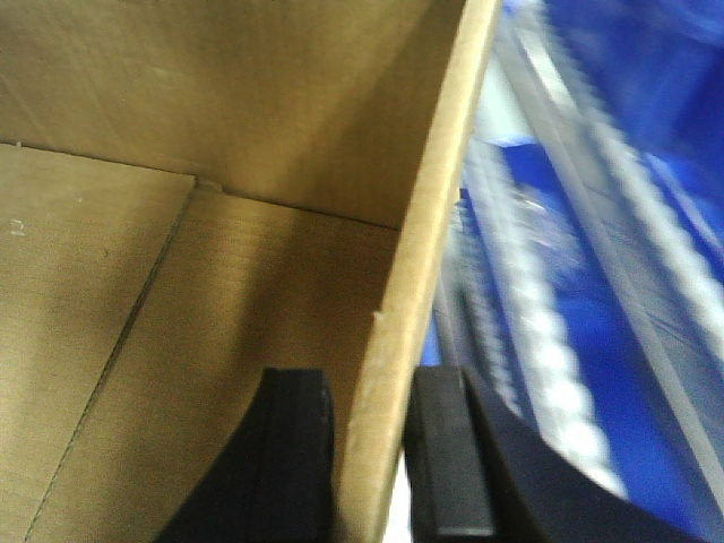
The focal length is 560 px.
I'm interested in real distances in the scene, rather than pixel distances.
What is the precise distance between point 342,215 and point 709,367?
0.984ft

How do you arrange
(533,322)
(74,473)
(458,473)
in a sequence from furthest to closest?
(533,322), (74,473), (458,473)

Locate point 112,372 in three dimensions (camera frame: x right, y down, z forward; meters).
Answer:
(-0.135, 0.065, 0.304)

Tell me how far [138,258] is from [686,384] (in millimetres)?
379

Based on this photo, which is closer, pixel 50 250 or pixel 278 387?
pixel 278 387

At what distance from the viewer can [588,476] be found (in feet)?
0.249

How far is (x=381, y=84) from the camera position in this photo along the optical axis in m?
0.221

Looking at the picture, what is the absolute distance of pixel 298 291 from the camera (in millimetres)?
308

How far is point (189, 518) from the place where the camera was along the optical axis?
6.9 cm

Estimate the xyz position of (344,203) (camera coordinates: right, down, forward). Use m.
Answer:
(-0.009, -0.026, 0.294)

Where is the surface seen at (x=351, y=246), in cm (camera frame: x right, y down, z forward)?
(-0.6, -0.4, 30.9)

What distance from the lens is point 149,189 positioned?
0.322m

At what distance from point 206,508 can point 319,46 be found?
0.608 feet

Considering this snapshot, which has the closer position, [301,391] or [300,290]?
[301,391]

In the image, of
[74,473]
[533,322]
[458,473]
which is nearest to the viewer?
[458,473]

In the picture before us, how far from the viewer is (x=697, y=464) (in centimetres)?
36.3

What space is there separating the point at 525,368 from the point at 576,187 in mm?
247

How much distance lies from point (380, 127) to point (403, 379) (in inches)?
6.40

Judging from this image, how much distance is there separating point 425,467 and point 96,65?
25.9 cm

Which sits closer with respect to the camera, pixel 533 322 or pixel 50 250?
pixel 50 250

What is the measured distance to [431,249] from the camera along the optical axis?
0.380ft

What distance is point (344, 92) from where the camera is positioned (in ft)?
0.749

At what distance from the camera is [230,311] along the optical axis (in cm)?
30.8
